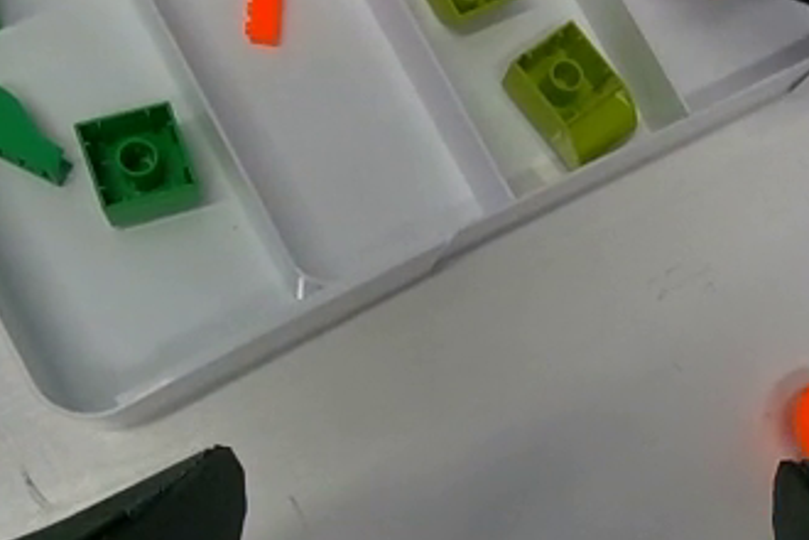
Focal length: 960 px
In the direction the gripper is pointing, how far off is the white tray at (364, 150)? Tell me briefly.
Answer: 0.209 m ahead.
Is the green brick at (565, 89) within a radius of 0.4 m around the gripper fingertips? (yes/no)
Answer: yes
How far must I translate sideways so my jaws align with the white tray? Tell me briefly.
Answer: About 0.065 m to the left.
